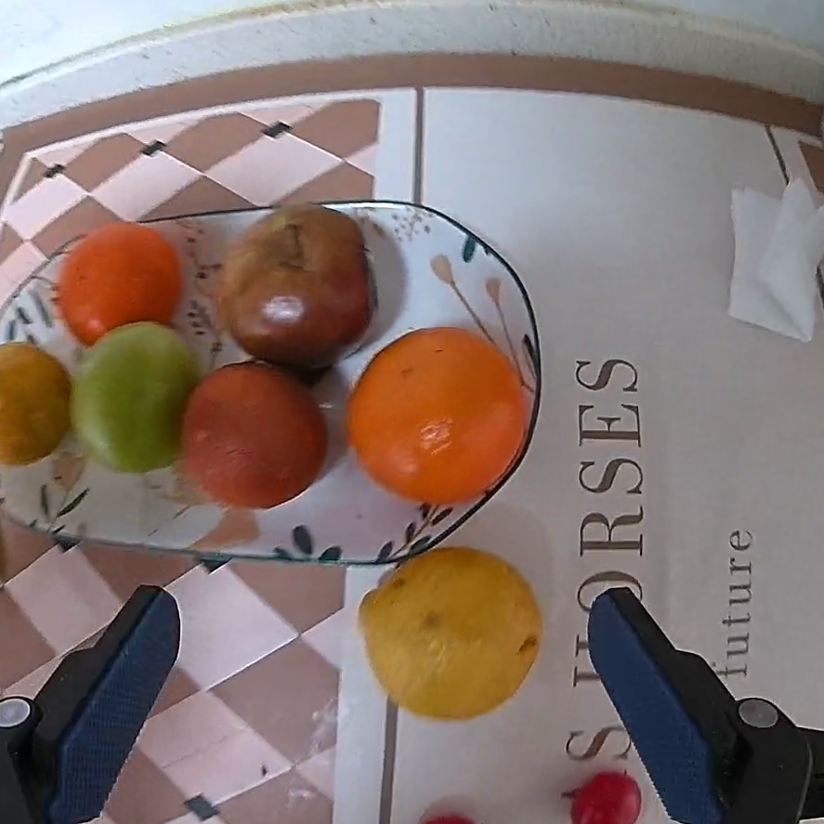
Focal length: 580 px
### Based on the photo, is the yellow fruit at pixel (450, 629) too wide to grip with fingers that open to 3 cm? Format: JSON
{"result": true}

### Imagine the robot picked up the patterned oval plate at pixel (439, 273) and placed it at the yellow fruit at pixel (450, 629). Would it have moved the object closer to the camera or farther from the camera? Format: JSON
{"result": "closer"}

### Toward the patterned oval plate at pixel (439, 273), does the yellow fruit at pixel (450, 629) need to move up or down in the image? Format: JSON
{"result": "up"}

